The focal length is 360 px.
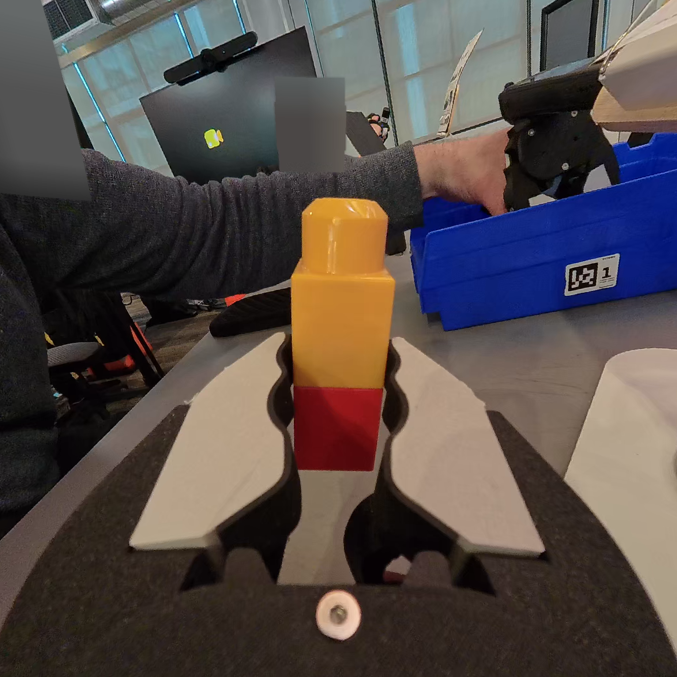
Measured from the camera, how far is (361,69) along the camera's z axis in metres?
4.46

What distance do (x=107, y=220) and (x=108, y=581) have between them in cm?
42.2

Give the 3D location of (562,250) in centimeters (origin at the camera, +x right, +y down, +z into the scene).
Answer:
(18.9, -7.1, 30.9)

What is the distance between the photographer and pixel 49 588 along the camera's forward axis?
0.168ft

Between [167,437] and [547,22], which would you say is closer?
[167,437]

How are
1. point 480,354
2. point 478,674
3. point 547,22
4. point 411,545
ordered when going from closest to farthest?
1. point 478,674
2. point 411,545
3. point 480,354
4. point 547,22

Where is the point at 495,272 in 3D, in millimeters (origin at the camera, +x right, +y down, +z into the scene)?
(141, -56, 325)

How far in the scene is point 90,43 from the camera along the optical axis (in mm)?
4461

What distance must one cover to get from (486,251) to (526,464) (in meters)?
0.27

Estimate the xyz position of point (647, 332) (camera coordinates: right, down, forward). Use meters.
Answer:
(0.239, -0.002, 0.277)

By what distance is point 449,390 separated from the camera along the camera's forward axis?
97mm

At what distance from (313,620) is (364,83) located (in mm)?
5387

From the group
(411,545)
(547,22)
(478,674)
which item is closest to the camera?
(478,674)

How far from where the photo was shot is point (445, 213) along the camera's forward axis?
507 millimetres

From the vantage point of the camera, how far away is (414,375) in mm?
103

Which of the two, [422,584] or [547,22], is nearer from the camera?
[422,584]

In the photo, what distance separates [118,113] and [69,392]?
15.023ft

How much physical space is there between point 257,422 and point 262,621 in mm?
45

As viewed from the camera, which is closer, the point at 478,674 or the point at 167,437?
the point at 478,674

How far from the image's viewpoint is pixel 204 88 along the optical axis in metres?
3.45

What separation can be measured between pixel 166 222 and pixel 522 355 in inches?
15.61

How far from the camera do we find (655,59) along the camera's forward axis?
131mm

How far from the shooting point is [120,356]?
1481 mm
